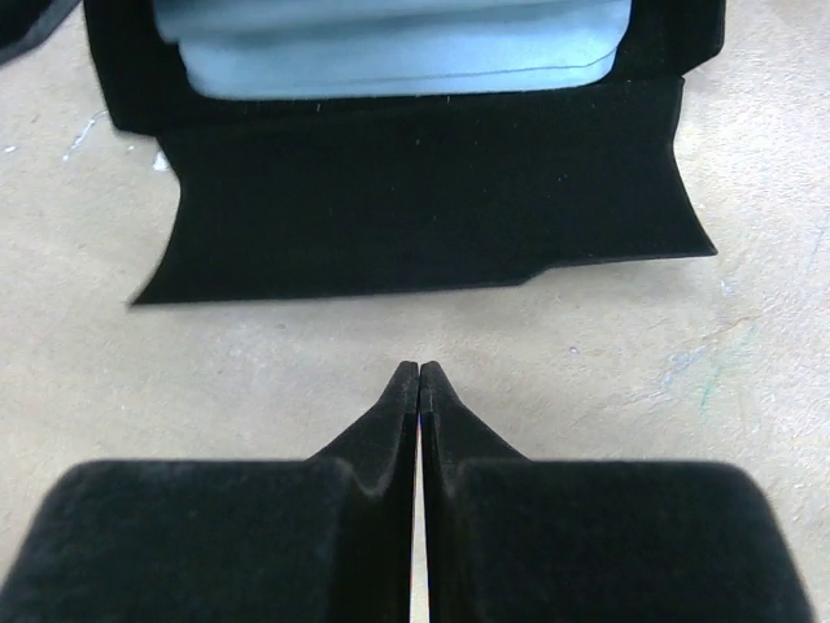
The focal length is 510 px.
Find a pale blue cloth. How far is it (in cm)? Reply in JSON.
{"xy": [459, 46], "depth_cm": 14.6}
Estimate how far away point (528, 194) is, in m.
0.158
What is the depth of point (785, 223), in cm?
16.0
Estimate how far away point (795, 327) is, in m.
0.166
